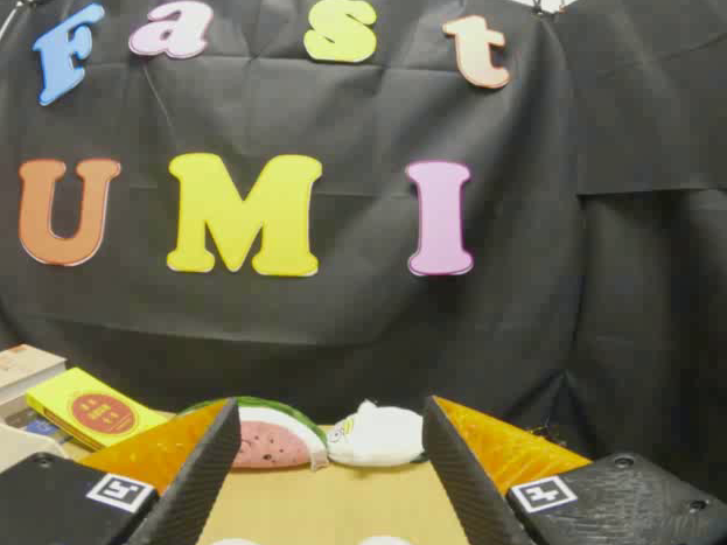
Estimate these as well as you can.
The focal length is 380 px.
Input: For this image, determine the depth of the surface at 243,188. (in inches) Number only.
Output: 31.8
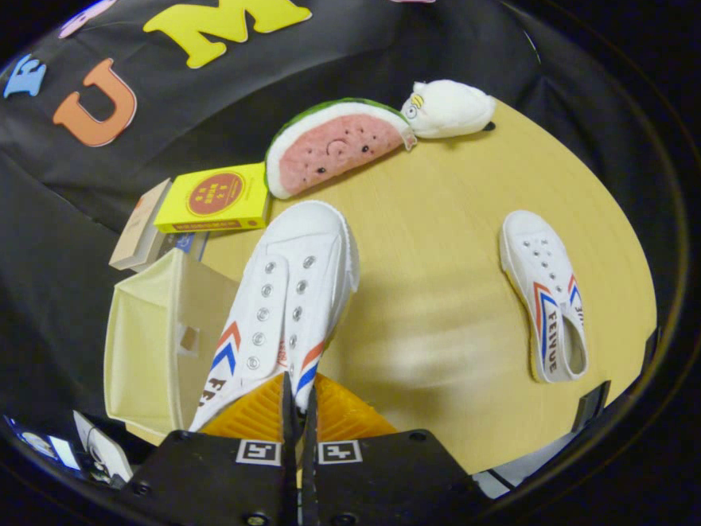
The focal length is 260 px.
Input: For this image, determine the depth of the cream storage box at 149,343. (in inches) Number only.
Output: 11.7
